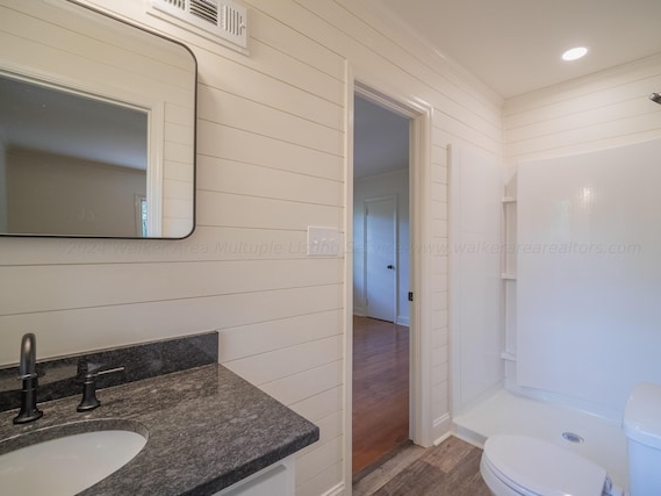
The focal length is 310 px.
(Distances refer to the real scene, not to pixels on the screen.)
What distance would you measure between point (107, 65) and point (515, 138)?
2.89m

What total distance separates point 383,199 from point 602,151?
3.40 metres

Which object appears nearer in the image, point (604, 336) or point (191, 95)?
point (191, 95)

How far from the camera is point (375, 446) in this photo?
2004mm

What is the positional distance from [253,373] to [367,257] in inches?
178

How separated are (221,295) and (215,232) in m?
0.23

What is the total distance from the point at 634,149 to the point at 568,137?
18.9 inches

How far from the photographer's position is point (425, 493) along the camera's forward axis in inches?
63.3

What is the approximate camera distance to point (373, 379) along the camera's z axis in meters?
3.04

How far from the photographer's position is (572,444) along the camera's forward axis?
6.08 feet

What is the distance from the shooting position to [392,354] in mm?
3720

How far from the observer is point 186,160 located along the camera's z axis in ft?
3.53

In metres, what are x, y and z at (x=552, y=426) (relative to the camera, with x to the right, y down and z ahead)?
(1.53, 1.23, 2.05)

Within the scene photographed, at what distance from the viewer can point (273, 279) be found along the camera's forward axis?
131cm

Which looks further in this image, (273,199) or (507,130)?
(507,130)

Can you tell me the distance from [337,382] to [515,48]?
2.35 metres

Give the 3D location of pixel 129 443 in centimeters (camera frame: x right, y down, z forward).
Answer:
(-47, 46, 75)

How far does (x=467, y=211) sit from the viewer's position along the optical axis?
2.24 metres

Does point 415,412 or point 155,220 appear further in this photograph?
point 415,412

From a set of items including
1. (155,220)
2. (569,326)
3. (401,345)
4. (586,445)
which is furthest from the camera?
(401,345)

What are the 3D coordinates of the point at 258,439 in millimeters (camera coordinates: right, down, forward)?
(-150, 405, 662)

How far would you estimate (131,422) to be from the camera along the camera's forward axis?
75cm

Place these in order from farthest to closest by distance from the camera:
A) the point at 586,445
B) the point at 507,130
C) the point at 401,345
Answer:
the point at 401,345 > the point at 507,130 > the point at 586,445
